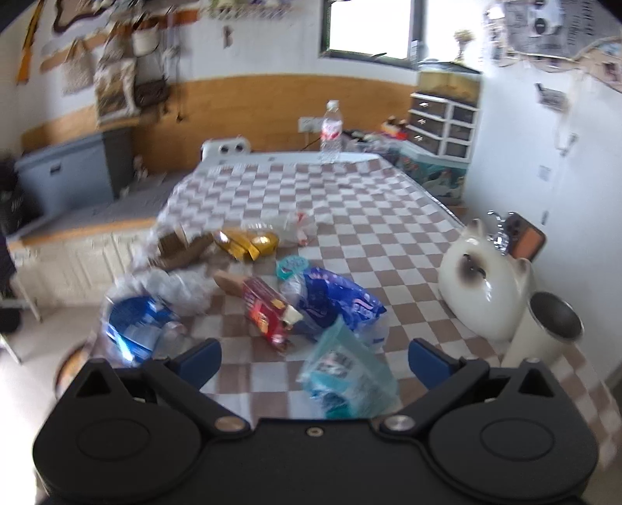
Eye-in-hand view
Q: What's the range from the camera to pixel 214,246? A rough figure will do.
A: Approx. 49 cm.
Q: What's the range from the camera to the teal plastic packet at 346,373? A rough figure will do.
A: Approx. 23 cm.
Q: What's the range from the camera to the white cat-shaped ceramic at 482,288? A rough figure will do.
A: Approx. 33 cm.
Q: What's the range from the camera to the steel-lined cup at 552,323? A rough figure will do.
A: Approx. 25 cm.
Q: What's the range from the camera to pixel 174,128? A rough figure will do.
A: Approx. 137 cm.
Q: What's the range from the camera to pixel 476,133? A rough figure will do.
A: Approx. 113 cm.
